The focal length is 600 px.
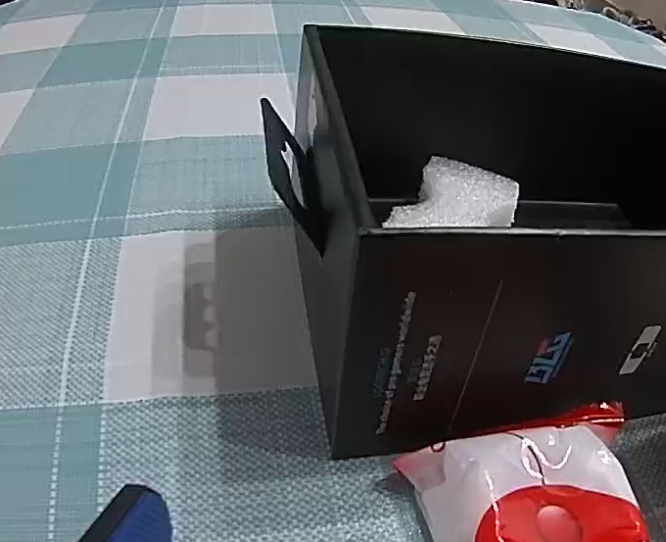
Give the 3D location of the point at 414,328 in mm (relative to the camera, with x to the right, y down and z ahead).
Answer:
(17, 12, 123)

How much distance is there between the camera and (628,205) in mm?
254

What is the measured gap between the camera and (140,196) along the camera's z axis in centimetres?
23.7

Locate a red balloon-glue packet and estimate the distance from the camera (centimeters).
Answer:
(547, 535), 11.5 centimeters

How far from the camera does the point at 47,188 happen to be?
0.785ft

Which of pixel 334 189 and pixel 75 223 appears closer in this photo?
pixel 334 189

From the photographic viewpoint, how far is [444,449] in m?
0.137

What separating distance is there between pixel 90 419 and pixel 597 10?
2526mm

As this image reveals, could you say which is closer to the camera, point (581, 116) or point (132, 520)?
point (132, 520)

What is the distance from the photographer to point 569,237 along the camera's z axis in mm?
112

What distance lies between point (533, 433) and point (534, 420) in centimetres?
1.9

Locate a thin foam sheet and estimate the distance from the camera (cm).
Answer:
[466,196], 21.1 cm

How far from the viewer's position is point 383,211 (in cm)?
23.3

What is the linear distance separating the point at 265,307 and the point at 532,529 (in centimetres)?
11.1

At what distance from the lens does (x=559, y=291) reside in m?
0.122

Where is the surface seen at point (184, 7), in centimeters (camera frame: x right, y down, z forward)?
(-12.3, -20.8, 43.7)

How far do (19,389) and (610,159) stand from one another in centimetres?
24.4

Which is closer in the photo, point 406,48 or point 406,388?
point 406,388

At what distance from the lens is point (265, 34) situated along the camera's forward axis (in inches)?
15.55
